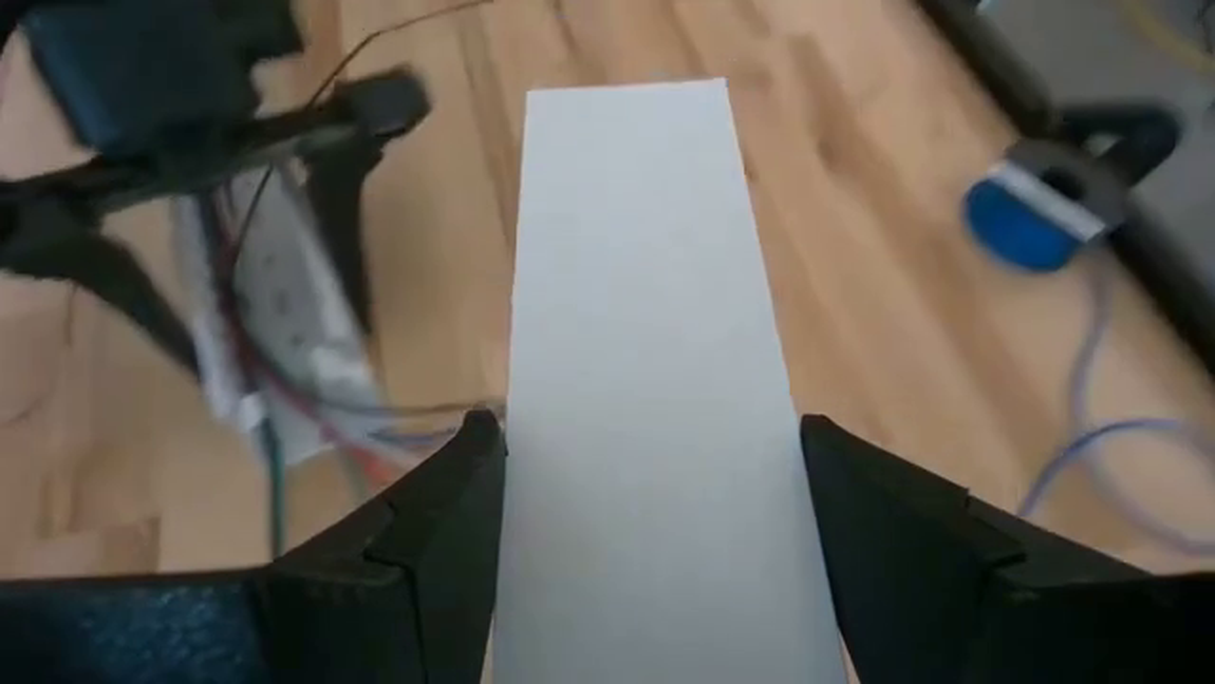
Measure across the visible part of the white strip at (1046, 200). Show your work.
True size ≈ 6.1 cm
Edges: (995, 166), (1098, 234)
Size in the image = √((1098 - 995)² + (234 - 166)²) = 123 px
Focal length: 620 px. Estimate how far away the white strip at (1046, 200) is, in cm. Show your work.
Depth = focal length × true size / size in the image = 620 × 6.1 / 123 = 30.7 cm
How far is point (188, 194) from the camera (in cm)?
23.1
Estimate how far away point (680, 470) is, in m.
0.101
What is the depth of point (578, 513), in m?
0.098
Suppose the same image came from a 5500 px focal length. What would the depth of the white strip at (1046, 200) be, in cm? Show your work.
Depth = focal length × true size / size in the image = 5500 × 6.1 / 123 = 272.8 cm
